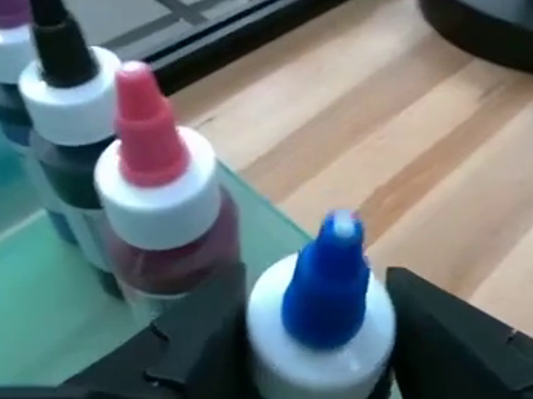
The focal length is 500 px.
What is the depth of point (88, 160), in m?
0.14
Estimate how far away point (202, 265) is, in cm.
11.9
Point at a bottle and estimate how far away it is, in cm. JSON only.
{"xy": [171, 210], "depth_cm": 10.5}
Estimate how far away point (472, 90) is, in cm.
28.6
